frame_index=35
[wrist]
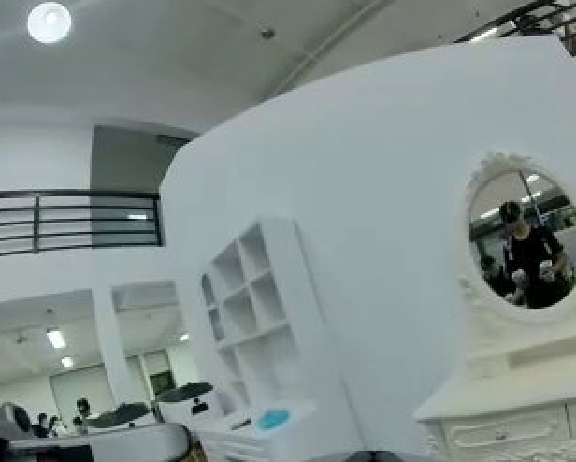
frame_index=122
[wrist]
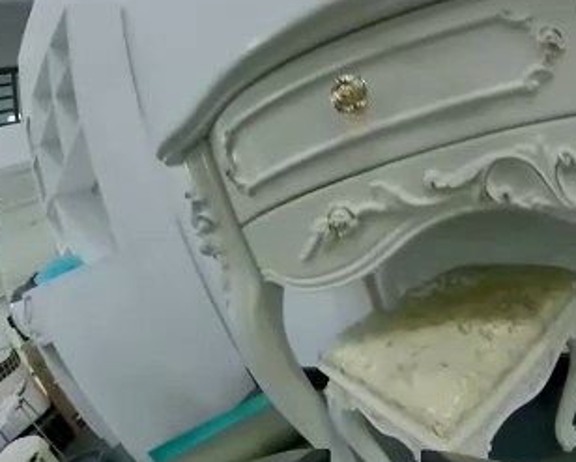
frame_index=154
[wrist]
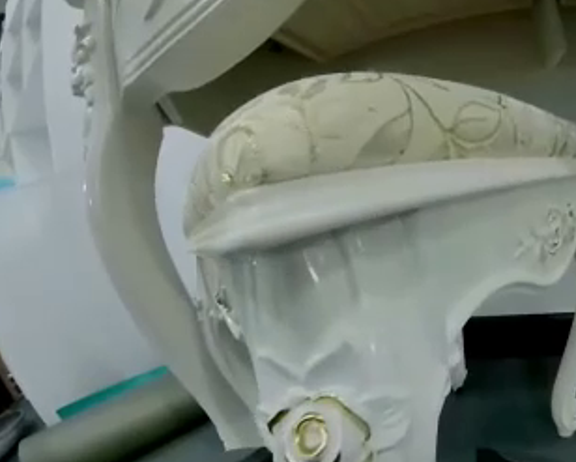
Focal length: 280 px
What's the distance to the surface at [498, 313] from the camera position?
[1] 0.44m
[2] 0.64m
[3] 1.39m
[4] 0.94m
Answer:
1
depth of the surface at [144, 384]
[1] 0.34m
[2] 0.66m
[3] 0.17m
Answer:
2
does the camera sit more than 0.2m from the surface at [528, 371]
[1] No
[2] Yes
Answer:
2
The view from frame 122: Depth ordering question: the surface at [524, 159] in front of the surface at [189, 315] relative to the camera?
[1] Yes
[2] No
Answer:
1
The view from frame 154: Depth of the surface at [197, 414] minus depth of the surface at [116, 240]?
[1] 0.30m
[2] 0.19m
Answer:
1
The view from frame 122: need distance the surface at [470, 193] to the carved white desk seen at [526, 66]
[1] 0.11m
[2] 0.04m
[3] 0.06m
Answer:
1
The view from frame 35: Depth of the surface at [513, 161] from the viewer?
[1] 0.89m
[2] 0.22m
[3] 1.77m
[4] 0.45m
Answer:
1
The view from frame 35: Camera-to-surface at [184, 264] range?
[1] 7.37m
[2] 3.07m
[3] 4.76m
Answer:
2
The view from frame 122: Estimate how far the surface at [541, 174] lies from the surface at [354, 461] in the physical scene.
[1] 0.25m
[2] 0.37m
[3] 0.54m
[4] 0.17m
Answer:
3
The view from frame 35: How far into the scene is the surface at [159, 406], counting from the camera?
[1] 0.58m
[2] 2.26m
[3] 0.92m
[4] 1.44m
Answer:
2
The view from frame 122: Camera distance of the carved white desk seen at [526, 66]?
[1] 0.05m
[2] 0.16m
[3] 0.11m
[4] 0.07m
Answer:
2
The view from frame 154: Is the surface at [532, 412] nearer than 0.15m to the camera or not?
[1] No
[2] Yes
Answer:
1
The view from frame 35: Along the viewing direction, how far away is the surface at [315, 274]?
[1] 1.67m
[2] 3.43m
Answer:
1
